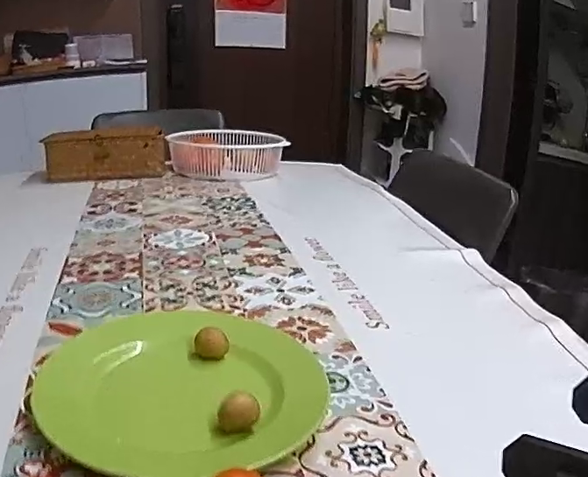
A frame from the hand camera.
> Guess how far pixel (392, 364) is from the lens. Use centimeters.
46.2 centimeters
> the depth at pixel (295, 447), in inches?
12.4 inches
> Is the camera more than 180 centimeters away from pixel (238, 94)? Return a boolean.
true
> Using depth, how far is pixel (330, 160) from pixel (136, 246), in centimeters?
207.5 centimeters
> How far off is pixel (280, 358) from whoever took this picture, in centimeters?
42.3 centimeters
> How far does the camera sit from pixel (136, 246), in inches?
27.4 inches
